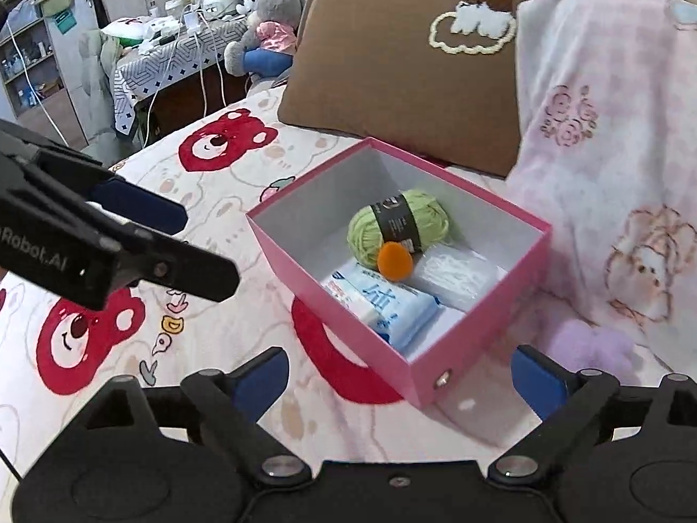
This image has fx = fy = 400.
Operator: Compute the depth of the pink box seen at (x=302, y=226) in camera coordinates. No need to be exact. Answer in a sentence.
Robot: The pink box seen at (x=302, y=226) has a depth from the camera of 521mm.
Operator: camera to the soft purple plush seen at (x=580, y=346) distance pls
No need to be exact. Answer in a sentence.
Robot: Along the camera's viewing axis, the soft purple plush seen at (x=580, y=346) is 358mm out.
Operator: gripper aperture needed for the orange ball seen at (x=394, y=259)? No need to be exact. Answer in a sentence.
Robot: The breadth of the orange ball seen at (x=394, y=259) is about 44mm.
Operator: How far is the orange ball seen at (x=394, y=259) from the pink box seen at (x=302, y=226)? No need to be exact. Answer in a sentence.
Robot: Taking depth into account, the orange ball seen at (x=394, y=259) and the pink box seen at (x=302, y=226) are 151mm apart.
